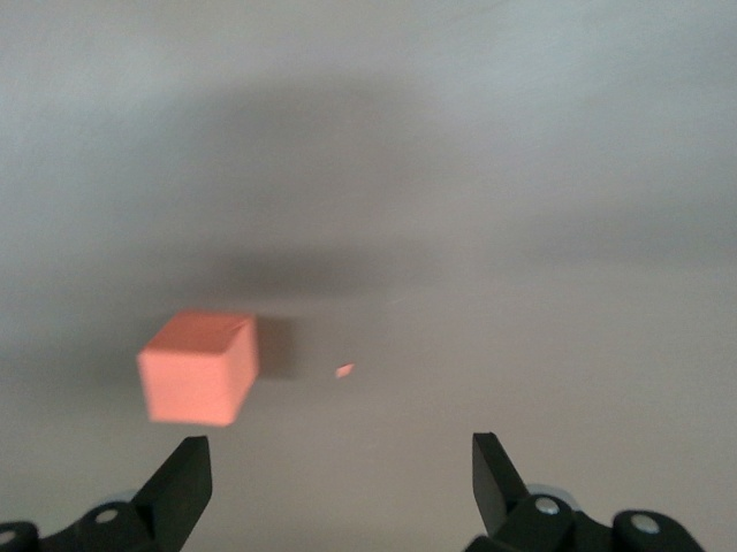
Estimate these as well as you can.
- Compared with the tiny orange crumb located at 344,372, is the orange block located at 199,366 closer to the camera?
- Yep
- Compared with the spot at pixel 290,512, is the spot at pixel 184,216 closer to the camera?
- Yep
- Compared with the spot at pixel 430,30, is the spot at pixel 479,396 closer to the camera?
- Nope
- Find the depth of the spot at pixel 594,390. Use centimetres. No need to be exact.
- ~37 cm
